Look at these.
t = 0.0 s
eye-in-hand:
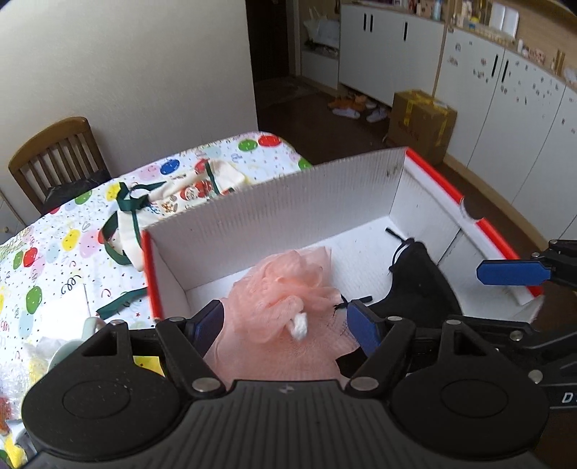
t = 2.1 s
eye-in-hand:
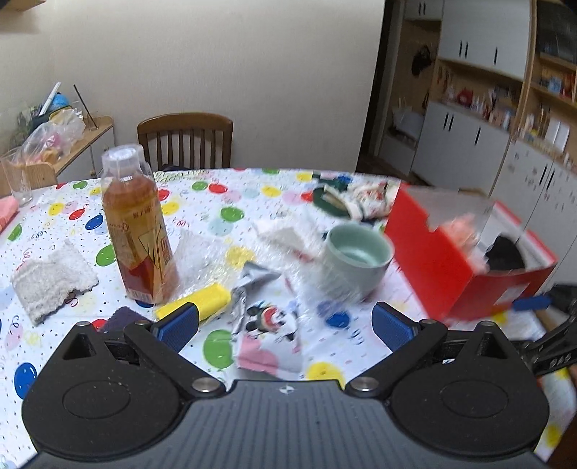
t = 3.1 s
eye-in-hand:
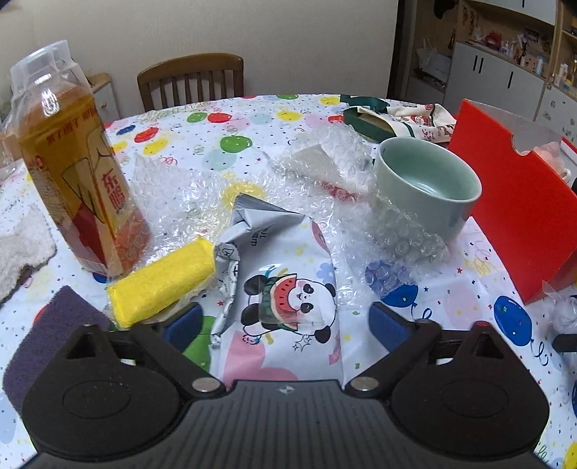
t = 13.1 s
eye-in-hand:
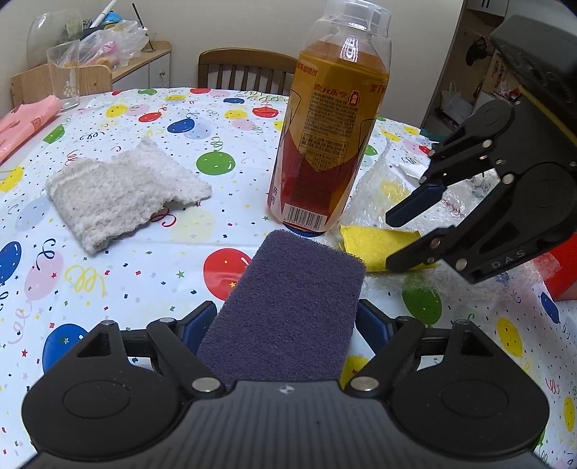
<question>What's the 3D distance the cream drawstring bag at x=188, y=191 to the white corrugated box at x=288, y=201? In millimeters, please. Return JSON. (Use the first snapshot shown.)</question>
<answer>{"value_mm": 177}</answer>
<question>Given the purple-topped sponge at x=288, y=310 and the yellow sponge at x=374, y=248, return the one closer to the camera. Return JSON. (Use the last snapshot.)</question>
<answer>{"value": "purple-topped sponge"}</answer>
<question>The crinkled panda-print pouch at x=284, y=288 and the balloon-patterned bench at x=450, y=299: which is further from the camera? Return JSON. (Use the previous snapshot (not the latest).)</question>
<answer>{"value": "balloon-patterned bench"}</answer>
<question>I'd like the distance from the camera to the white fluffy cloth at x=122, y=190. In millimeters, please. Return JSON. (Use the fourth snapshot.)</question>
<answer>{"value_mm": 192}</answer>
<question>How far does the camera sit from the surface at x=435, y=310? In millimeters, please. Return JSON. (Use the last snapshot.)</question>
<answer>{"value_mm": 185}</answer>
